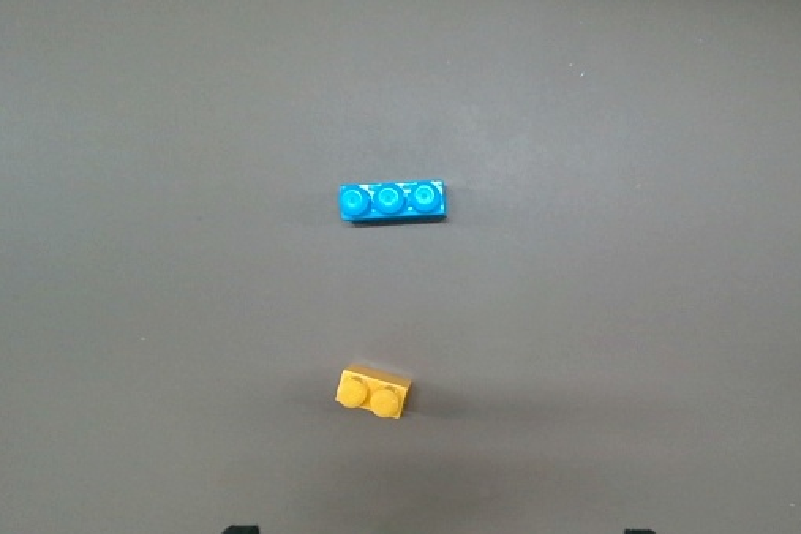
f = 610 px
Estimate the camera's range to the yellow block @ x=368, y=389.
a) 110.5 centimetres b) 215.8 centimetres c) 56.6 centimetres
c) 56.6 centimetres
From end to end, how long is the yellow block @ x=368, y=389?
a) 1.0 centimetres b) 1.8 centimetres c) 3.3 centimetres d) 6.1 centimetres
d) 6.1 centimetres
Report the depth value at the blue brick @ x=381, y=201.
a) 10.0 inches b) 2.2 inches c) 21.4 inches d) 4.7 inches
c) 21.4 inches
